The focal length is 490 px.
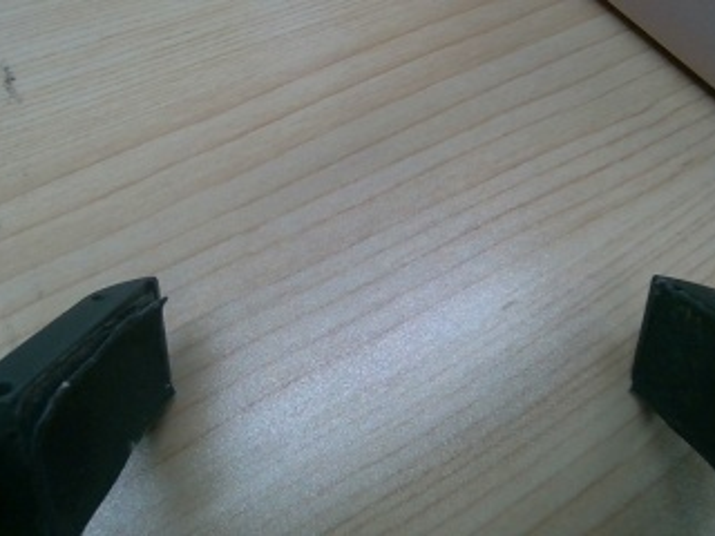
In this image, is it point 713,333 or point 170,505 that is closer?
point 713,333

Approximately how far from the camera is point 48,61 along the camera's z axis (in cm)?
14.2

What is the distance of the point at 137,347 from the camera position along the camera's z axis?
0.077 m

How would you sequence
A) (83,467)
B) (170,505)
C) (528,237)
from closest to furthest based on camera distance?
1. (83,467)
2. (170,505)
3. (528,237)

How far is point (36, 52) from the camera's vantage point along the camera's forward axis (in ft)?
0.471

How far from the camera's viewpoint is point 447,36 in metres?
0.147

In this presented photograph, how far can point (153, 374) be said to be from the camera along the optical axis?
8.2 centimetres

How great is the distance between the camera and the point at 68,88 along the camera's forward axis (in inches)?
5.41

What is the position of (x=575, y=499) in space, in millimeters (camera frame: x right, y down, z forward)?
(42, 45, 95)

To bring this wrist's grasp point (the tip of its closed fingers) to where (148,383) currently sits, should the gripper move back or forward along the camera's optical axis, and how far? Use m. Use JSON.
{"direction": "back", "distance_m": 0.033}

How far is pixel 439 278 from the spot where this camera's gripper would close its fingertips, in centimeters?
1.3

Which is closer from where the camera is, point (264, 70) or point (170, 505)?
point (170, 505)

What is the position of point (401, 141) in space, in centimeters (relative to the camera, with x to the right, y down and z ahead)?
(1.2, -3.4, 13.1)

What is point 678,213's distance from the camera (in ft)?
0.403

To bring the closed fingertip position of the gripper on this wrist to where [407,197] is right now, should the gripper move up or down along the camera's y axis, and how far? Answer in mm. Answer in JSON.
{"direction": "up", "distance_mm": 25}

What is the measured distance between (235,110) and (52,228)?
0.056 meters

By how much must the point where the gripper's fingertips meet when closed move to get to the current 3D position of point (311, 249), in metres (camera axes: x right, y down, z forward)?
(-0.018, -0.012, 0.003)

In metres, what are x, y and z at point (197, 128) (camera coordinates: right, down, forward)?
(-0.044, -0.038, 0.132)

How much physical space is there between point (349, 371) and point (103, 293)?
51 mm

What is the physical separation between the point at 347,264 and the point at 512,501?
0.060 meters

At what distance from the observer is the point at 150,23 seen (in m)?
0.149

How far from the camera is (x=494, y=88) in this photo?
139 millimetres

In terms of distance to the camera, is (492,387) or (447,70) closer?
(492,387)

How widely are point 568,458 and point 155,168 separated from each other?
4.67 inches

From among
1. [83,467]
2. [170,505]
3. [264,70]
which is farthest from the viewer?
[264,70]

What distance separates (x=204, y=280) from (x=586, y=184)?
0.099 meters

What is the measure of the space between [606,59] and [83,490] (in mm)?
165
